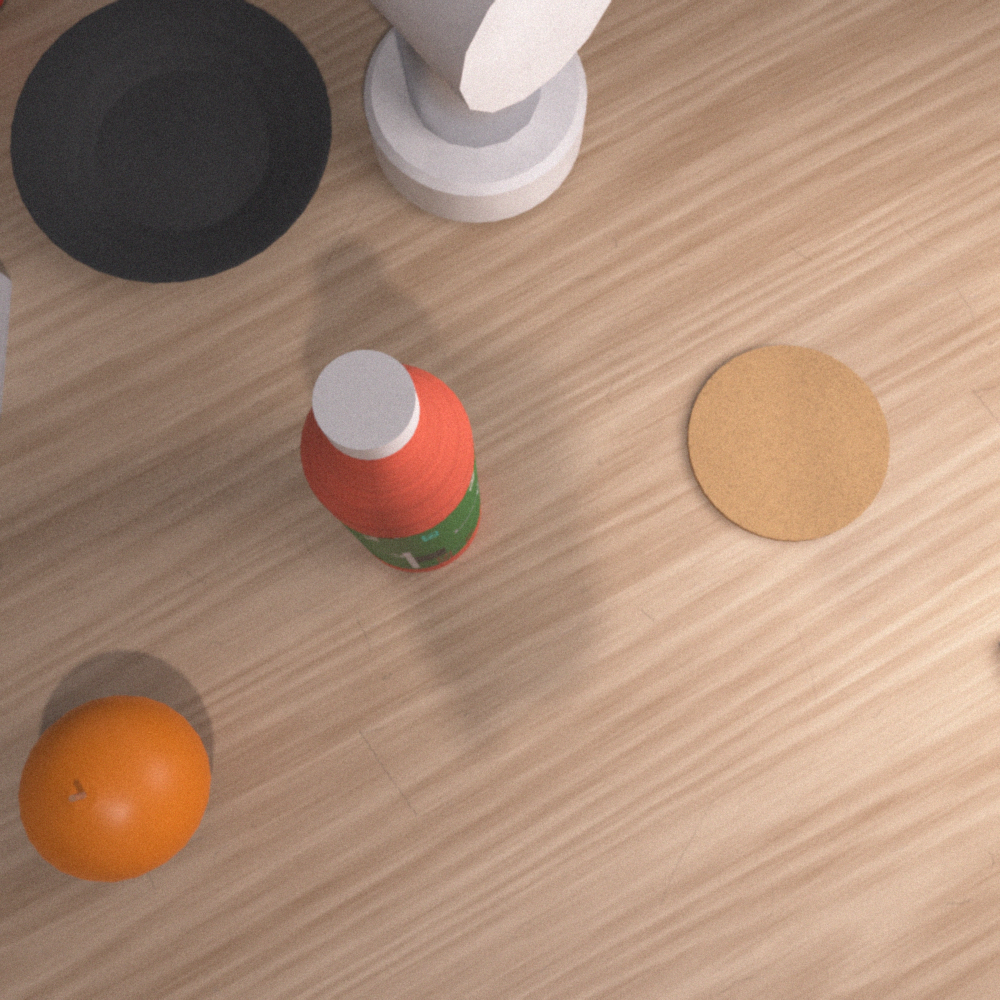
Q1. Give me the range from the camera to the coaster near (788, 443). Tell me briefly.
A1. Somewhere near 0.47 m.

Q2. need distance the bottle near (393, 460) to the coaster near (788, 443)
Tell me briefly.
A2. I'd say 0.24 m.

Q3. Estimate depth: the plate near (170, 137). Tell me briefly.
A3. 0.50 m.

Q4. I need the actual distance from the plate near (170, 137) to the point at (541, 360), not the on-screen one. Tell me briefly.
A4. Roughly 0.22 m in a straight line.

